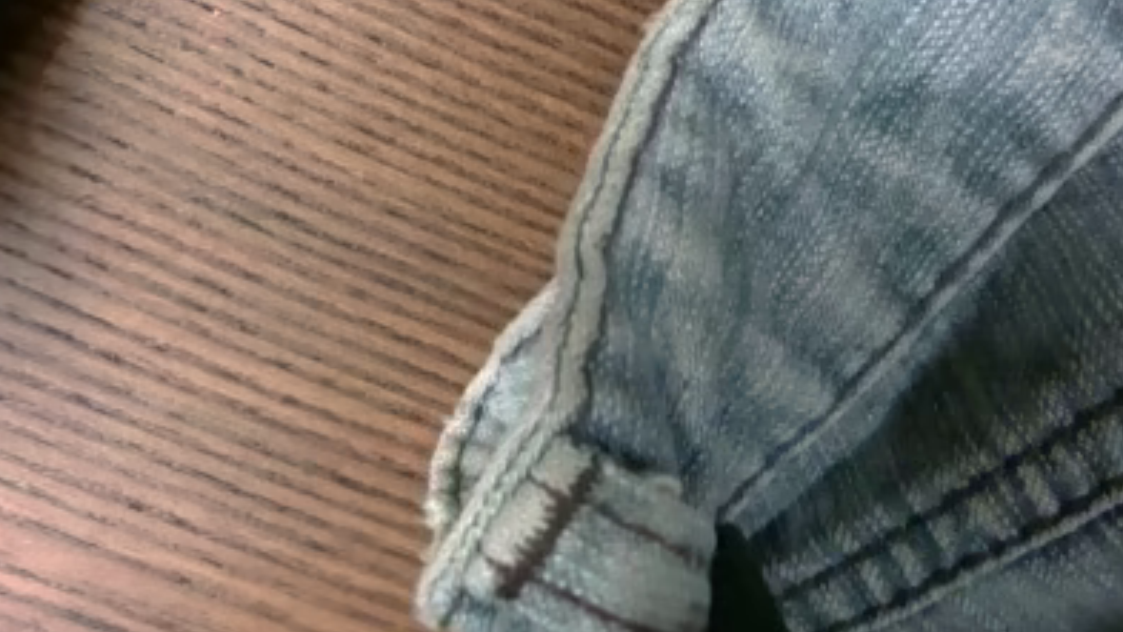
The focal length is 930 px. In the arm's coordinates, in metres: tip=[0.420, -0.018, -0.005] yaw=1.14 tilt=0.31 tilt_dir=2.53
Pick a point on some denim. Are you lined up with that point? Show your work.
Denim: at (1041, 313)
Spot straight below the gripper: (629, 574)
Gap right in the image ≈ 0.044 m
Gap up in the image ≈ 0.027 m
Image right, in the arm's axes = (cos(yaw), sin(yaw)) = (cos(1.14), sin(1.14)) = (0.418, 0.909)
Image up, in the arm's axes = (-sin(yaw), cos(yaw)) = (-0.909, 0.418)
Move = gap right × image right + gap up × image up = 0.044 × (0.418, 0.909) + 0.027 × (-0.909, 0.418) = (-0.006, 0.051) m
New position = tip + move = (0.420, -0.018) + (-0.006, 0.051) = (0.414, 0.033) m
Distance to move = √((-0.006)² + 0.051²) = 0.051 m
Lined up (within 0.02 m)? 0.051 ≥ 0.02, so no
